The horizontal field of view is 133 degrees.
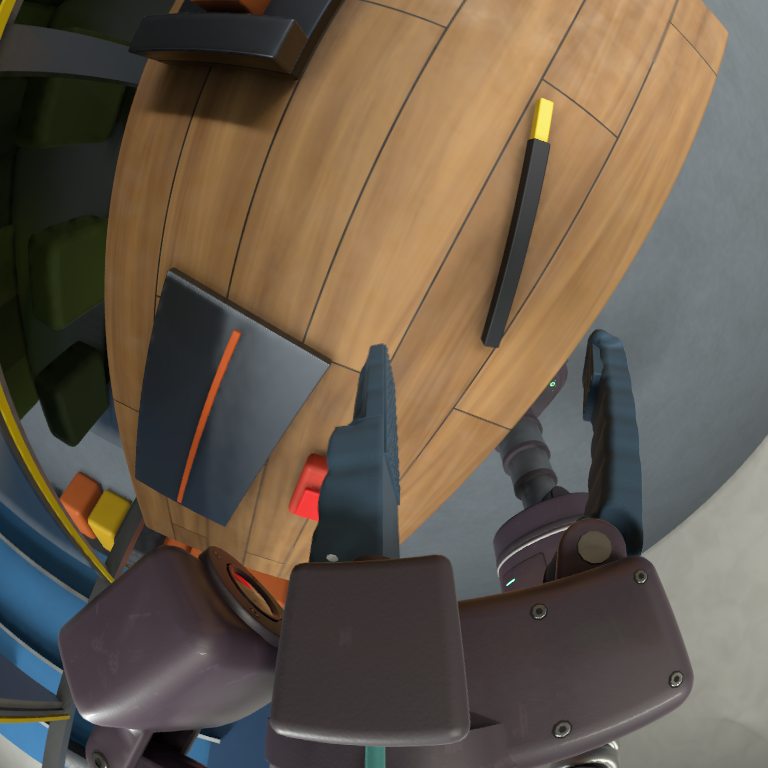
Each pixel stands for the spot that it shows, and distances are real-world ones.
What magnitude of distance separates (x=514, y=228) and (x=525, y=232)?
0.01 metres

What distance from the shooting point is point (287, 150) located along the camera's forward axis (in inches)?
9.62

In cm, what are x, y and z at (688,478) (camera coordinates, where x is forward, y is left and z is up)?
(182.0, -251.8, -78.1)

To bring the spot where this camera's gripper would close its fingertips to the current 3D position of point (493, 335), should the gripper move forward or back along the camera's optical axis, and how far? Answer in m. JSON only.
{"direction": "forward", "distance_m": 0.127}

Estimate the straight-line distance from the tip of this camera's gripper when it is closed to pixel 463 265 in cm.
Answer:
16.7

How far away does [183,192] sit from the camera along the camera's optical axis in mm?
260

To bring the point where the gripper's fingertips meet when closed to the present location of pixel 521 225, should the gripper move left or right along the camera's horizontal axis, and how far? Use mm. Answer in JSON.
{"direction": "right", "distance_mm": 123}

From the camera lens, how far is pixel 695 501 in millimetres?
2060

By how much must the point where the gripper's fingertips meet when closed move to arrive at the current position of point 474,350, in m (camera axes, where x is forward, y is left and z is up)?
(0.158, -0.097, 0.028)

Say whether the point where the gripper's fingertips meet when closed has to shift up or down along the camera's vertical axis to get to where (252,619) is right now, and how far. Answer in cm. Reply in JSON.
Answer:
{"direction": "down", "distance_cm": 7.1}

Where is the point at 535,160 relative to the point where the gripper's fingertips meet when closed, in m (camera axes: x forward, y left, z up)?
(0.023, -0.131, 0.190)

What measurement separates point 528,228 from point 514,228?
1.4 centimetres

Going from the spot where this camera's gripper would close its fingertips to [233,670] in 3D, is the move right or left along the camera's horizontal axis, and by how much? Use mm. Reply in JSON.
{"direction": "left", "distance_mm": 40}

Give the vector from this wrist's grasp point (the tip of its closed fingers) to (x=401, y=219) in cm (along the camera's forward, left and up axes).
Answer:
(8.0, -1.2, 14.5)

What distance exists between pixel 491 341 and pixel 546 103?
253 mm

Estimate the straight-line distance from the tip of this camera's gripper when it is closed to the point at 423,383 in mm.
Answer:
190

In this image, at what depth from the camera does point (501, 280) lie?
0.30m

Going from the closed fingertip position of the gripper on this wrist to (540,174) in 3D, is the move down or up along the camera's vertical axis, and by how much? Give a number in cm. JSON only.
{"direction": "up", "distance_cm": 18.0}

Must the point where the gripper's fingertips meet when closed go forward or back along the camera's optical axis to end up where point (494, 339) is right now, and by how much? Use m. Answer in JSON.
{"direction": "forward", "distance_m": 0.129}

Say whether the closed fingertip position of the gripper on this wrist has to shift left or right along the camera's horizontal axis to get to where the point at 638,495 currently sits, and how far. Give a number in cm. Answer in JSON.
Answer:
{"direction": "right", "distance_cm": 7.6}
